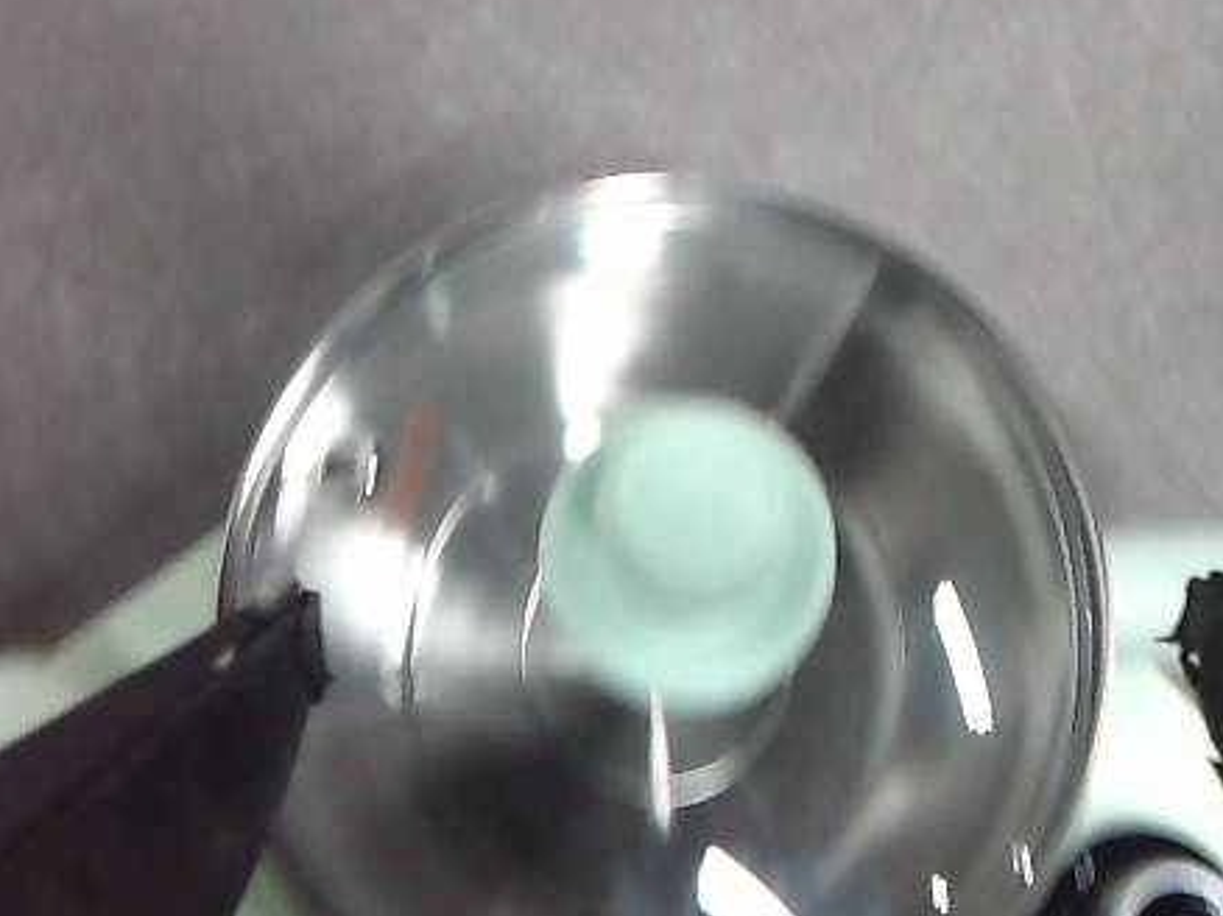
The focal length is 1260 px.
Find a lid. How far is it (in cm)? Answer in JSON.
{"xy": [682, 520], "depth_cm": 19.3}
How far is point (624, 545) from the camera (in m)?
0.195
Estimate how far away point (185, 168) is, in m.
0.411
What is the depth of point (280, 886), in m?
0.199
